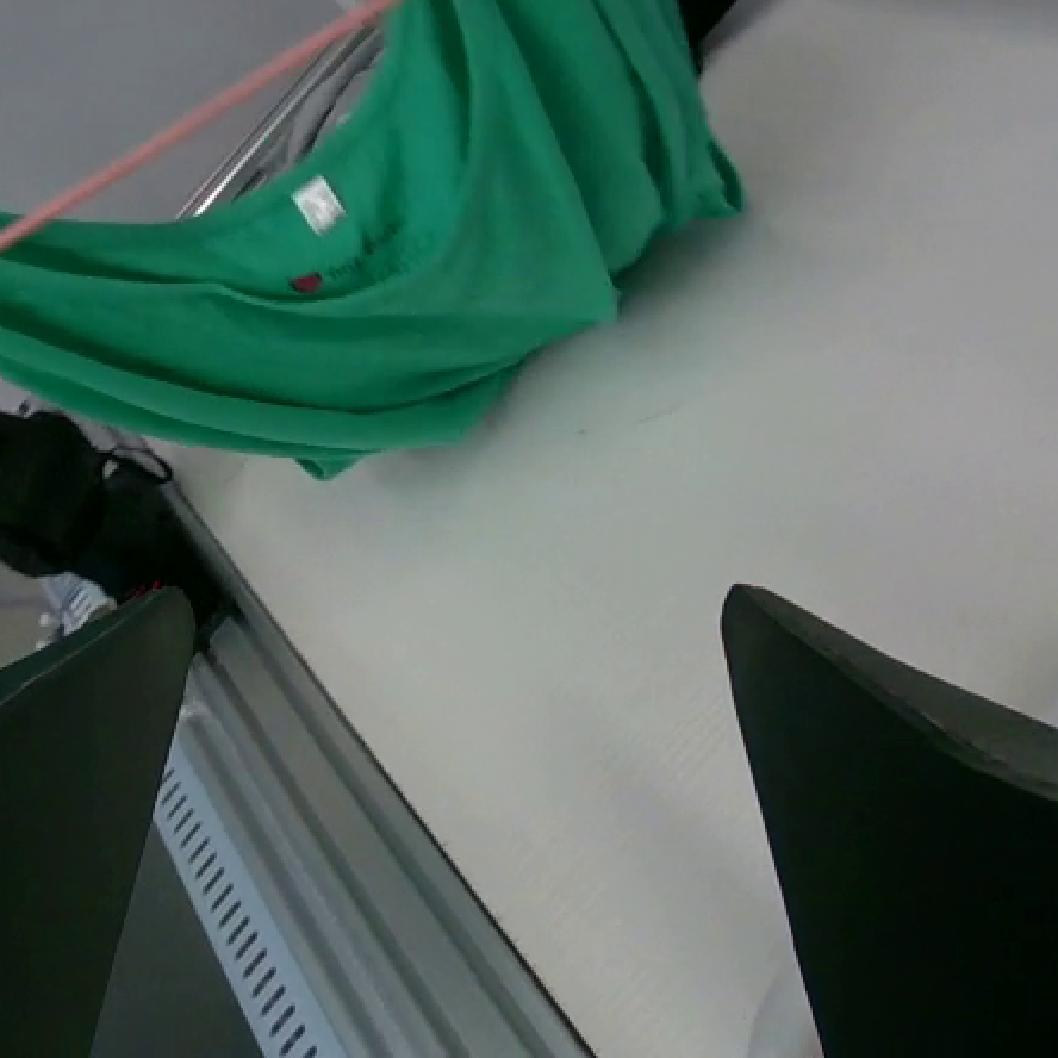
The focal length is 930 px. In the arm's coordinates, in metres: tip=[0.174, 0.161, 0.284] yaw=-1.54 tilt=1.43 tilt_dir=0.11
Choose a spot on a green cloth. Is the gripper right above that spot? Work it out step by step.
Green cloth: pixel (525, 141)
Where the gripper would land: (825, 853)
Offset right in the picture ~ -0.031 m
Offset up in the picture ~ 0.247 m
Picture right, in the arm's axes = (cos(yaw), sin(yaw)) = (cos(-1.54), sin(-1.54)) = (0.031, -1.000)
Picture up, in the arm's axes = (-sin(yaw), cos(yaw)) = (1.000, 0.031)
Move = offset right * picture right + offset up * picture up = -0.031 * (0.031, -1.000) + 0.247 * (1.000, 0.031) = (0.246, 0.039) m
New position = tip + move = (0.174, 0.161) + (0.246, 0.039) = (0.420, 0.200) m
Distance to move = sqrt(0.246**2 + 0.039**2) = 0.249 m
Lined up (within 0.02 m)? 0.249 >= 0.02, so no
